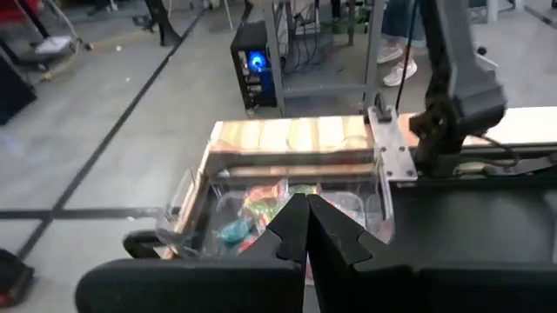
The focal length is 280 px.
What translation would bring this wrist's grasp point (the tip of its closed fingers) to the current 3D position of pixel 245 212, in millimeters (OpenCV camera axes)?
(-61, 58, 297)

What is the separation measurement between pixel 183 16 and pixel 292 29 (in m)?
2.349

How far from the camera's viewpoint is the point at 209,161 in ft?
1.637

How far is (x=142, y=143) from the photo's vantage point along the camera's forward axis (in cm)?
200.4

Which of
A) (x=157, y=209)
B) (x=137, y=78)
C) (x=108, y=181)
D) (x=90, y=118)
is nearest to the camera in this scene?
(x=157, y=209)

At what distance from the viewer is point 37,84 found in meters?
2.964

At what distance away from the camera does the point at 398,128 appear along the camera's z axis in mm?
506

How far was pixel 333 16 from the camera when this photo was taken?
277.2cm

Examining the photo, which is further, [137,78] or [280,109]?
[137,78]

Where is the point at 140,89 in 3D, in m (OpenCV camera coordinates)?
(-1.313, -0.654, 2.615)

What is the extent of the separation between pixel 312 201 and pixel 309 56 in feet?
7.600

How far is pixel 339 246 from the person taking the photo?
0.066 metres

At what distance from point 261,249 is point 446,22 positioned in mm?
378

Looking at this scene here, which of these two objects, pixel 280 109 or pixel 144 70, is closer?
pixel 280 109

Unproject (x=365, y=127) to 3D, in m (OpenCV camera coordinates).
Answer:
(0.164, -0.062, 0.547)

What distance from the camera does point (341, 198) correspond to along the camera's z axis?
0.410 meters

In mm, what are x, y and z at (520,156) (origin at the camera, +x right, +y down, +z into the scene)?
(375, -4, 438)

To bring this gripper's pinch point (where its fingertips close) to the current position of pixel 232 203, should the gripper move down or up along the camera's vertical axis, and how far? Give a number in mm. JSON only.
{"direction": "down", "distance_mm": 51}

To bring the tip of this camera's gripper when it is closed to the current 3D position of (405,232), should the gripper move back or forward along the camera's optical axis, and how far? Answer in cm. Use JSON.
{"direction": "forward", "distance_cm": 27.6}

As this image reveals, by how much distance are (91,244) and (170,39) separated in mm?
2690

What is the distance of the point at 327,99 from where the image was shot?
1987 mm

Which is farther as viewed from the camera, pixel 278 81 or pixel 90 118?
pixel 90 118

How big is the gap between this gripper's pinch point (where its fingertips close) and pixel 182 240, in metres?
0.315

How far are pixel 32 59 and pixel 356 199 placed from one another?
4096mm

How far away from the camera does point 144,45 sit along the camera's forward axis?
11.217ft

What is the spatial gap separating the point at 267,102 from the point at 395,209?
5.483ft

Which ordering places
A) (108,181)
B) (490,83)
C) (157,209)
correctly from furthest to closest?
(108,181) → (157,209) → (490,83)
